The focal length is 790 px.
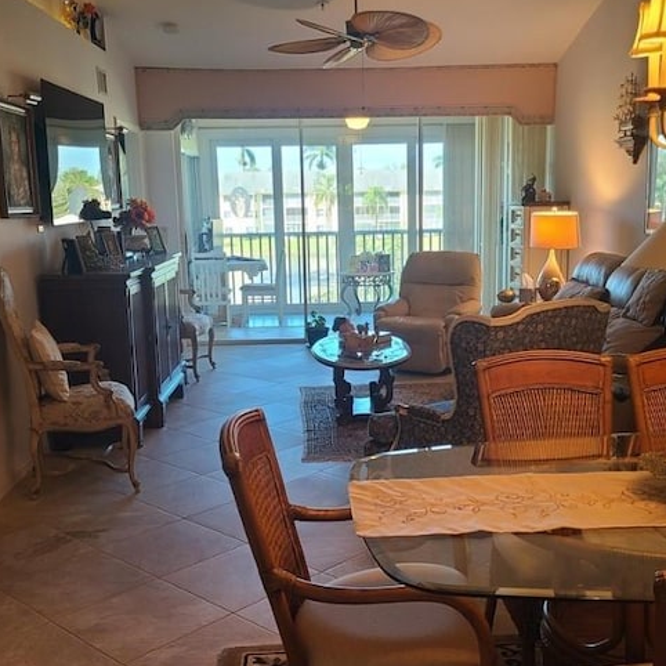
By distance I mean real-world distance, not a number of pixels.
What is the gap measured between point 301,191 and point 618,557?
7222 millimetres

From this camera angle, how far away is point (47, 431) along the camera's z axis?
4096 mm

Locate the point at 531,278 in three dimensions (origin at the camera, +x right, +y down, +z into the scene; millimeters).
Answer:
(1904, -523, 7501)

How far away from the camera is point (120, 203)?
6358 millimetres

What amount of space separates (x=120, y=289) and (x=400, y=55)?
2.19 meters

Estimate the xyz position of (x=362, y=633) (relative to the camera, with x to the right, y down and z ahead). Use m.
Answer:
(0.07, 0.68, 1.75)

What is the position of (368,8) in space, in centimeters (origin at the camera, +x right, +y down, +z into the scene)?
(27, -248, 613)

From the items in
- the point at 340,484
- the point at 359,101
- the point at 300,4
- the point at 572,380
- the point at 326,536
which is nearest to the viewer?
the point at 572,380

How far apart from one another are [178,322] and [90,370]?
1.99m

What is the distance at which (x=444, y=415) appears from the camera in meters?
3.40

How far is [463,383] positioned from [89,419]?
194 centimetres

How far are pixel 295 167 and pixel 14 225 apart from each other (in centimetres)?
461

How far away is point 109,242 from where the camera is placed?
5186mm

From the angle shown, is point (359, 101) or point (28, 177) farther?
point (359, 101)

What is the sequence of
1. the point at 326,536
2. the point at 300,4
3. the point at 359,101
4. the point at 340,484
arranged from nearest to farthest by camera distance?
1. the point at 326,536
2. the point at 340,484
3. the point at 300,4
4. the point at 359,101

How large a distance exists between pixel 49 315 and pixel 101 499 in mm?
1268

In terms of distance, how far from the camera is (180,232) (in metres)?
7.74

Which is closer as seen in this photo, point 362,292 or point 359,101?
point 359,101

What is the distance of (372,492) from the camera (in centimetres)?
200

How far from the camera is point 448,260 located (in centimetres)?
688

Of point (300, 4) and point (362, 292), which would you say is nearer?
point (300, 4)

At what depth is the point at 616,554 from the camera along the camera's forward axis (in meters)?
1.60

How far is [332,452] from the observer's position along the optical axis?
4.56 m
